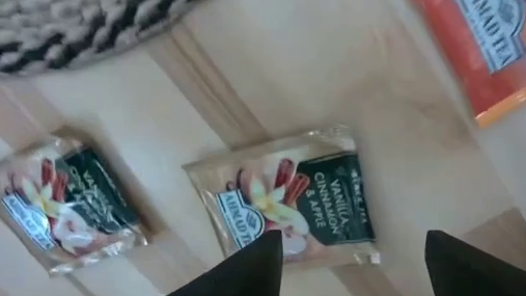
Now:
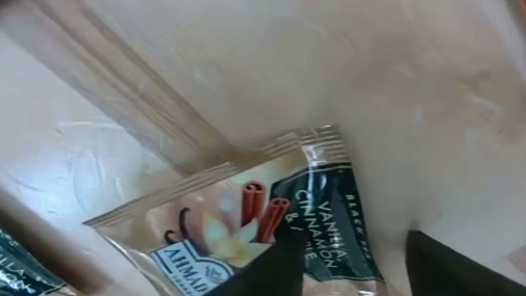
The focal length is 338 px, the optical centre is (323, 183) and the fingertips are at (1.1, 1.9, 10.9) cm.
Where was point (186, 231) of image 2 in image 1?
[239, 184]
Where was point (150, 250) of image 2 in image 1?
[216, 192]
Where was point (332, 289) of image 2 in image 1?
[334, 252]
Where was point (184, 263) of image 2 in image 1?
[234, 206]
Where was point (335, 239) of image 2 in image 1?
[341, 208]
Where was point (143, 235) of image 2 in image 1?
[213, 181]
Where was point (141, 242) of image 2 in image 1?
[211, 186]
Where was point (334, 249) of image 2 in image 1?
[339, 217]
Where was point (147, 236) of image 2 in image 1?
[216, 182]
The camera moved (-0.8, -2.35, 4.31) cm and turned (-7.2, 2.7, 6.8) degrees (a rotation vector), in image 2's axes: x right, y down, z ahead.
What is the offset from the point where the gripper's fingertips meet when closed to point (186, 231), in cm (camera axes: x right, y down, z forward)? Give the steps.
Match in image 1: (239, 184)
Lens distortion: small
Corrected for the turn = (239, 184) rotated by (7.2, -2.7, -6.8) degrees = (220, 152)
Shift in y = 152 − 231 = -79 px
Pixels from centre = 152 − 183 = -31 px
Depth = (focal length × move down − pixels from centre × move ahead) / shift = (338 × (-2.35) − (-31) × 4.31) / (-79) = (-794.3 − (-133.61)) / (-79) = -660.69 / (-79) = 8.4 cm
Right of the camera = (x − centre x) × depth / focal length = (186 − 323) × 8.4 / 338 = -3.4 cm
Down from the camera = (y − centre y) × depth / focal length = (231 − 183) × 8.4 / 338 = 1.2 cm
Offset = (right, down, depth) − fingertips = (-3.4, 1.2, 8.4) − (1.1, 1.9, 10.9) = (-4.5, -0.7, -2.5) cm
Would closing now pinch that exact spot? maybe
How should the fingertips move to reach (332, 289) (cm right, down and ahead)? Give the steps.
Match in image 1: (334, 252)
Lens distortion: small
Corrected for the turn = (334, 252) rotated by (7.2, -2.7, -6.8) degrees = (323, 208)
Shift in y = 208 − 289 = -81 px
Pixels from centre = 208 − 183 = 25 px
Depth = (focal length × move down − pixels from centre × move ahead) / shift = (338 × (-2.35) − 25 × 4.31) / (-81) = (-794.3 − 107.75) / (-81) = -902.05 / (-81) = 11.1 cm
Right of the camera = (x − centre x) × depth / focal length = (332 − 323) × 11.1 / 338 = 0.3 cm
Down from the camera = (y − centre y) × depth / focal length = (289 − 183) × 11.1 / 338 = 3.5 cm
Offset = (right, down, depth) − fingertips = (0.3, 3.5, 11.1) − (1.1, 1.9, 10.9) = (-0.8, 1.6, 0.2) cm
Would closing now pinch that exact spot? maybe
